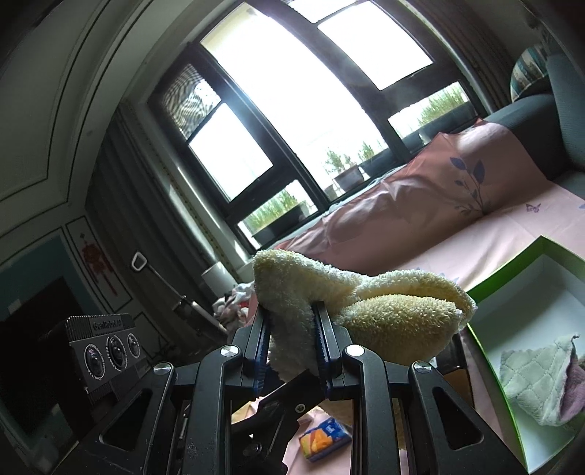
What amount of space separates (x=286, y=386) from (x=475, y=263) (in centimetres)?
45.0

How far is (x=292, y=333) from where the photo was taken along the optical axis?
0.105 meters

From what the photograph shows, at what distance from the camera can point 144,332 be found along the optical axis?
1.992 metres

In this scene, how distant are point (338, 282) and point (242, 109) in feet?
4.774

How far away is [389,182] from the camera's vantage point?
626 mm

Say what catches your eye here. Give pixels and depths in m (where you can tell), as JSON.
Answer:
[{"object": "green box", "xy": [504, 398]}, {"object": "yellow fleece cloth", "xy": [384, 311], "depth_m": 0.109}]

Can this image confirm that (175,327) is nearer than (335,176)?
No

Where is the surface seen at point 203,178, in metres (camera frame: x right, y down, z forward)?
(-0.639, -0.530, 1.523)

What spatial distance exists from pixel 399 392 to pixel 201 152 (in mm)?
1744

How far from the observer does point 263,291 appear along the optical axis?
0.114 m

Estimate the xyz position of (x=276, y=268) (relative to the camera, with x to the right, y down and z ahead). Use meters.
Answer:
(-0.007, 0.009, 0.115)

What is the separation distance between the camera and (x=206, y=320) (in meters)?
1.430

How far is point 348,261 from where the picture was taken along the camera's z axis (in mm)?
676

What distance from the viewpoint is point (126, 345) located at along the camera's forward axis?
0.349 feet

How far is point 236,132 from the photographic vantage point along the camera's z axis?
4.373ft

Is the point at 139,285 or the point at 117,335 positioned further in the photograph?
the point at 139,285

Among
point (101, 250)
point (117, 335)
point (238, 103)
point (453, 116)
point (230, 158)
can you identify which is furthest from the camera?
point (101, 250)

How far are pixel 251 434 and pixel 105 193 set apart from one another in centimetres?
251.9
